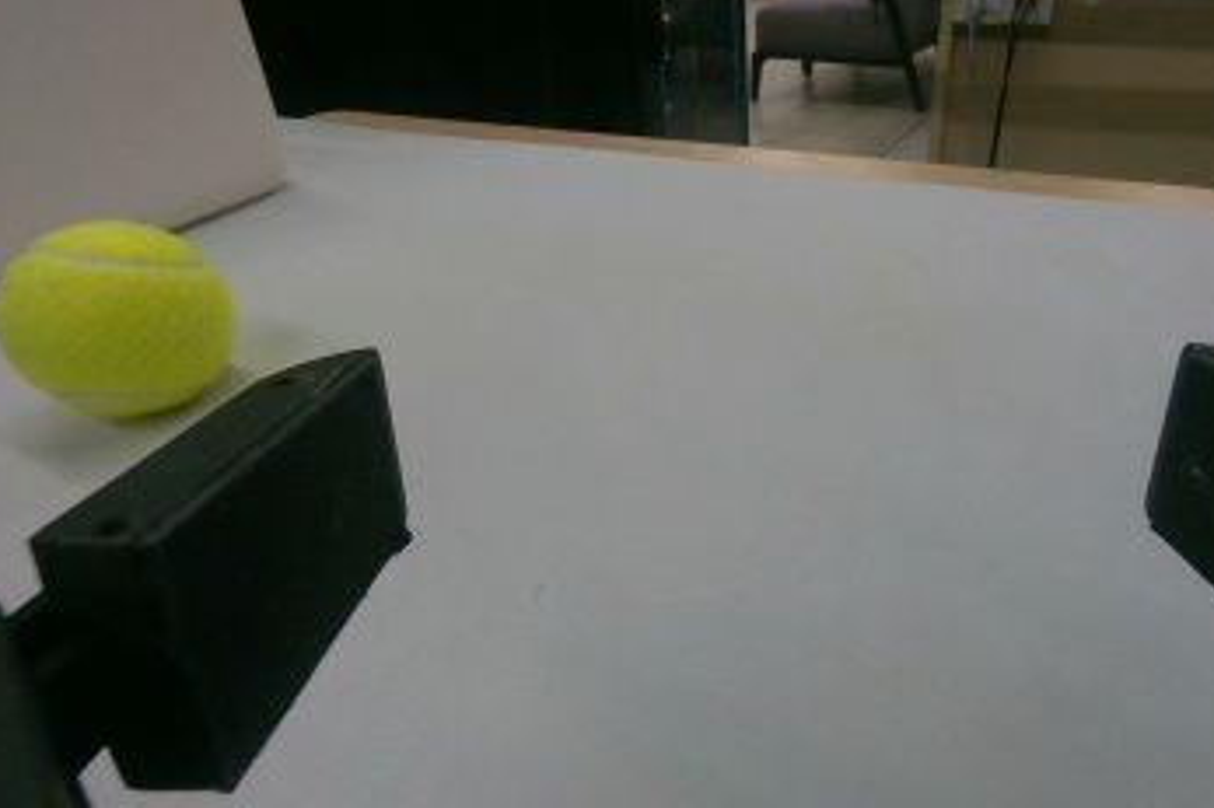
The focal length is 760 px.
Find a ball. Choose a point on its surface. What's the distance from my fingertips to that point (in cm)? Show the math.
Where the fingertips would meet: pixel (779, 432), depth ≈ 11.2 cm
Ball: pixel (117, 320), depth ≈ 24.7 cm
Forward = object depth - fingertip depth = 24.7 - 11.2 = 13.5 cm
Right of the fingertips ≈ -20.6 cm
Down from the fingertips ≈ -2.9 cm
Total distance = √(forward² + right² + down²) = √(13.5² + (-20.6)² + (-2.9)²) = 24.8 cm
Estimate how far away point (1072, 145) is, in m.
1.471
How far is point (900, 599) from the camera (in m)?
0.186
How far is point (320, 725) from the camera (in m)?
0.166
